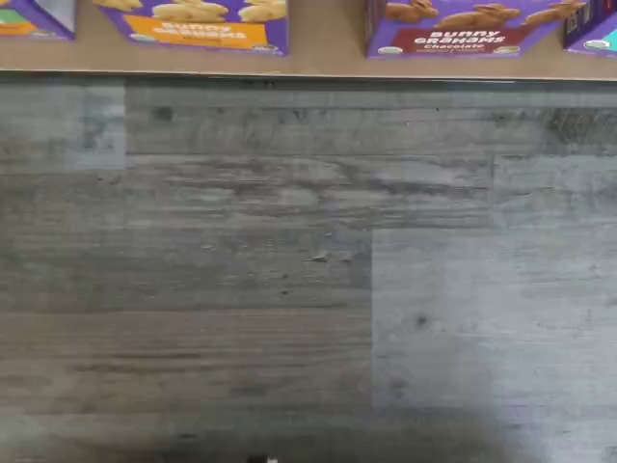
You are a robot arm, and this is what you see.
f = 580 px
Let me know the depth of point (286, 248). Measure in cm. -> 59.3cm
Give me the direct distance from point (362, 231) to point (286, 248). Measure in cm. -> 8.0cm
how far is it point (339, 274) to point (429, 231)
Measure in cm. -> 10.3cm
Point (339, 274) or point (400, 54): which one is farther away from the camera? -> point (339, 274)
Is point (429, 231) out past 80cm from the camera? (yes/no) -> no
